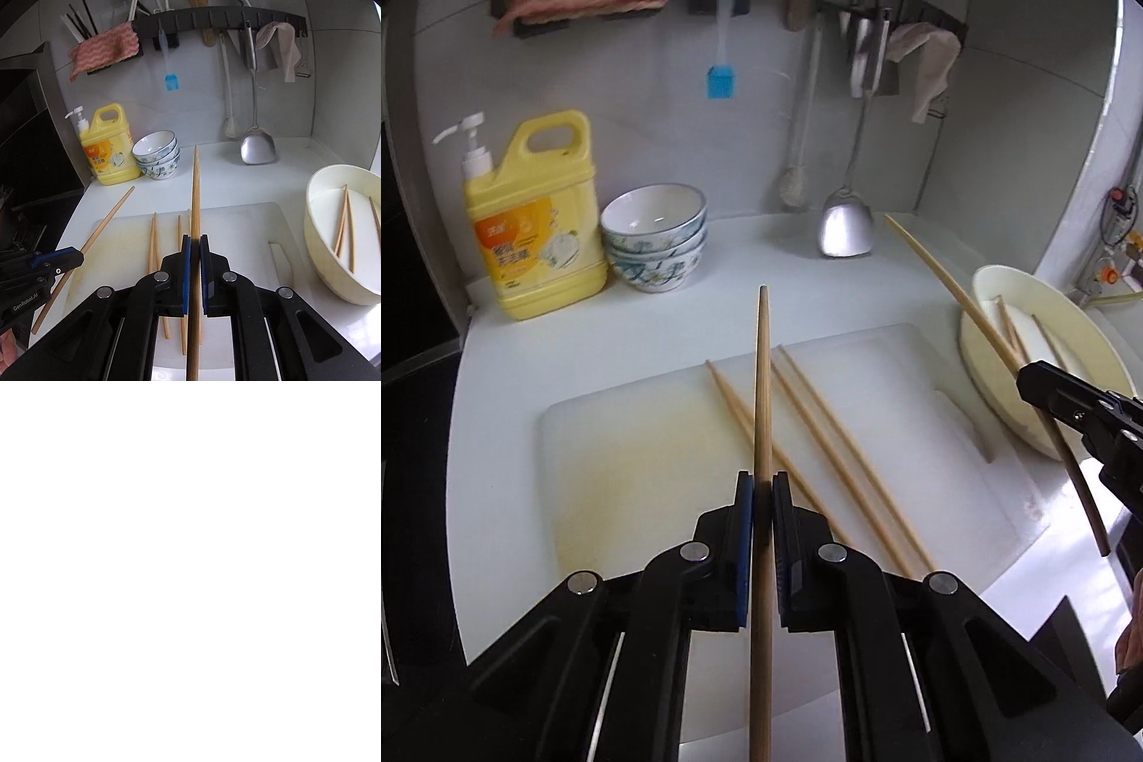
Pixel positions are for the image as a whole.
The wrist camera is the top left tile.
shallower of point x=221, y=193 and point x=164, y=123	point x=221, y=193
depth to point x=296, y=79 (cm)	37.5
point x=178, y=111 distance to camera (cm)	45.5
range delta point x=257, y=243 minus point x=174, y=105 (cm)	-18.0
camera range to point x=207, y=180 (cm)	43.3
